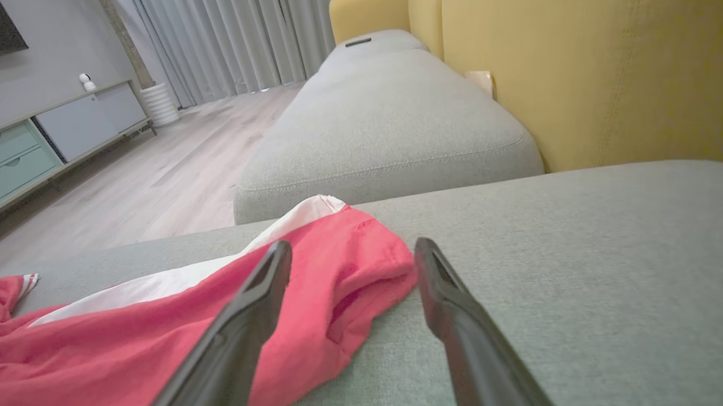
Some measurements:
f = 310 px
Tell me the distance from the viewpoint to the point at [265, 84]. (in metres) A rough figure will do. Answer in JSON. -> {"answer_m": 3.5}
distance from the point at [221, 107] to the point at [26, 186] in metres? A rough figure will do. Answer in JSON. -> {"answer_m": 1.9}
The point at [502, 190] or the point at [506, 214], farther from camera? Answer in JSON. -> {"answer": "point at [502, 190]"}
